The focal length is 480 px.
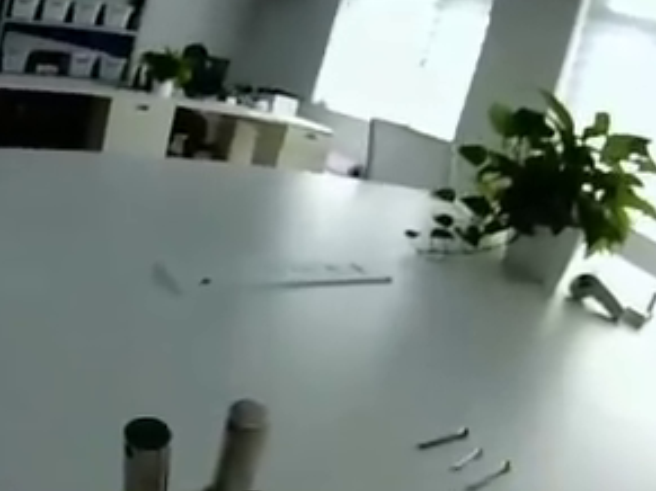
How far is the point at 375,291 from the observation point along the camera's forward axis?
1.826 feet

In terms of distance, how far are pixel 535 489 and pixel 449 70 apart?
3.29 m

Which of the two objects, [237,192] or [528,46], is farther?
[528,46]

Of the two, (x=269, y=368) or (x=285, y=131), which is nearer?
(x=269, y=368)

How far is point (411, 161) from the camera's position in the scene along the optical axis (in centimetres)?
178.0

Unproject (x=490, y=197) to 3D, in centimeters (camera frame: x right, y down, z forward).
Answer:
(29.2, -9.2, 82.6)

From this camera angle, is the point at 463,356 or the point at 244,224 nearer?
the point at 463,356

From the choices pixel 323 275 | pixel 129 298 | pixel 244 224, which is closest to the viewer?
pixel 129 298

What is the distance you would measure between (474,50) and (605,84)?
3.326ft

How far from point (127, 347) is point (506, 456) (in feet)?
0.95

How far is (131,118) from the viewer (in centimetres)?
253.7

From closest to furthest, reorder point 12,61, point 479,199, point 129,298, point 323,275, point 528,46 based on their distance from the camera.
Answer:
point 129,298 < point 323,275 < point 479,199 < point 528,46 < point 12,61

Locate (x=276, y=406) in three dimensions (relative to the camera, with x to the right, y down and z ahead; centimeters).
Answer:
(-3.4, 10.6, 30.2)

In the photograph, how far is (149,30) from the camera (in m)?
4.44

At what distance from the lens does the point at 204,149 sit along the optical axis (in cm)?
398.4

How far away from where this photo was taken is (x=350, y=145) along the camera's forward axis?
12.730 ft

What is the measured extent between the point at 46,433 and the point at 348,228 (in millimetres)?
623

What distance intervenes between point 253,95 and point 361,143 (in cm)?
93.9

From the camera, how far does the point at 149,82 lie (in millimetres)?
3056

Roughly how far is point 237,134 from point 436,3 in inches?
72.27

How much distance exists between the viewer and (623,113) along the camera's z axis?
219.1cm

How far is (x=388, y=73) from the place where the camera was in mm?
3597

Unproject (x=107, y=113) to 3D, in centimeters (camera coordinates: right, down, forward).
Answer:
(-127.1, -80.3, 251.1)
